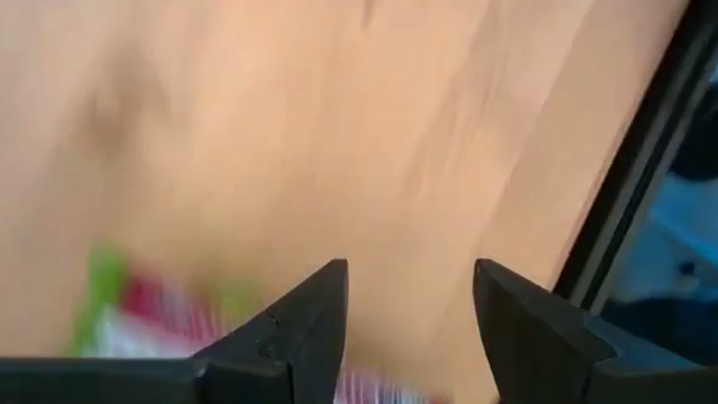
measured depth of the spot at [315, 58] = 18.3 cm.
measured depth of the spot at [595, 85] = 20.2 cm.
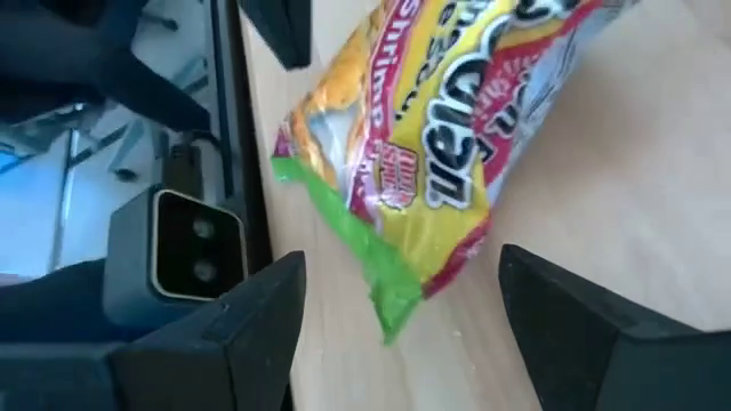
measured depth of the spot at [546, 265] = 8.8 cm.
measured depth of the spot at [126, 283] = 12.2 cm.
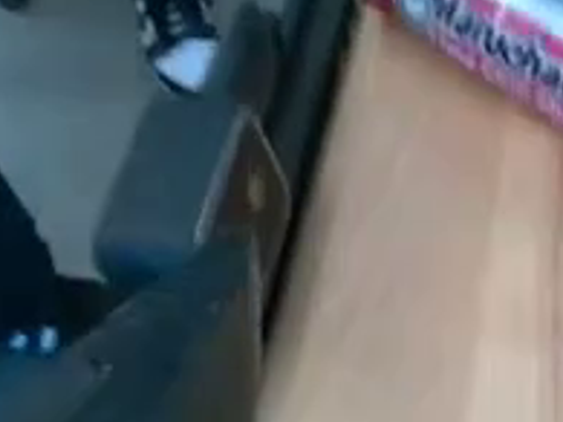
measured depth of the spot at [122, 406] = 6.6 cm.
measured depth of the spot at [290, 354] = 24.6 cm.
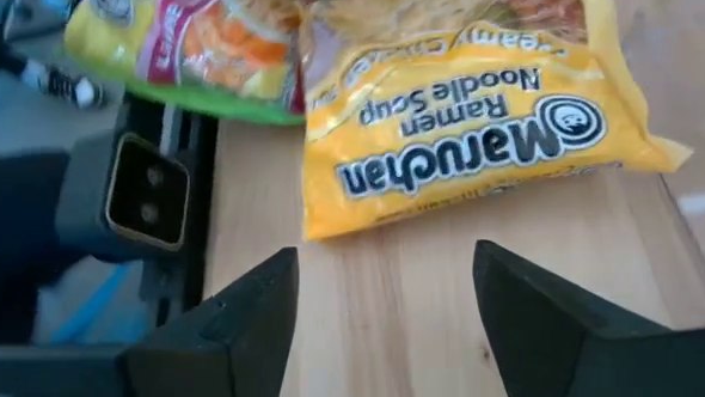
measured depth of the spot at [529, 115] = 14.0 cm.
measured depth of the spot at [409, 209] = 15.3 cm.
